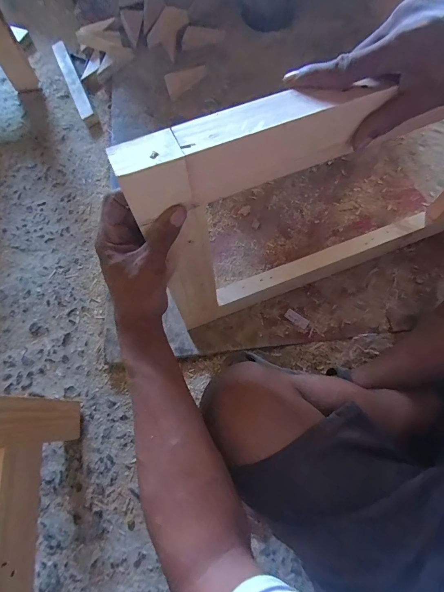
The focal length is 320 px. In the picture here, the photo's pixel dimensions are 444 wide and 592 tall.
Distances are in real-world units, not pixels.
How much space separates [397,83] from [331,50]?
95.4 centimetres

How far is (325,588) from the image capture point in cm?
36.0

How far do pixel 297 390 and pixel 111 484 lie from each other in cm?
37.4

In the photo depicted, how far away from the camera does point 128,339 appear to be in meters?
0.32

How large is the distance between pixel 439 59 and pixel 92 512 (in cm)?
71.3

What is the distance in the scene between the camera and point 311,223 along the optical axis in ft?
2.34

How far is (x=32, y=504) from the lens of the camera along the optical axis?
433 millimetres

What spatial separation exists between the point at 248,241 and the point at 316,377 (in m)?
0.37

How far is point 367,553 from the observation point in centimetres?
33.8

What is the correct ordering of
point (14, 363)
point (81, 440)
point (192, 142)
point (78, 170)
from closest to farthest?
point (192, 142), point (81, 440), point (14, 363), point (78, 170)

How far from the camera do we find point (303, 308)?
2.083ft

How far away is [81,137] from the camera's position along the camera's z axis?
830 mm

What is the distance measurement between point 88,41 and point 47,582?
4.024ft

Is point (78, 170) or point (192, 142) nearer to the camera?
point (192, 142)

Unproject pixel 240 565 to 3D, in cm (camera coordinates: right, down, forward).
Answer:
(1.5, 22.3, 26.1)

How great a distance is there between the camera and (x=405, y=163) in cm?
74.7

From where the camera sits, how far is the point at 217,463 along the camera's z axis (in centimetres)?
30.6

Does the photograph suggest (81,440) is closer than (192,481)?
No

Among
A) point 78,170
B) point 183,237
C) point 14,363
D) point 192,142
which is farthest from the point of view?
point 78,170

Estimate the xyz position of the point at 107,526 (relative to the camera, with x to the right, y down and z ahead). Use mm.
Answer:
(-184, 370, 507)

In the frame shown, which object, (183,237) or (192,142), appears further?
(183,237)

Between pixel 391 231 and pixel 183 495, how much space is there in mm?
590

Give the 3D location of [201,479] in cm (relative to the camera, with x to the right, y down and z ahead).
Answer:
(-1.8, 16.5, 28.5)
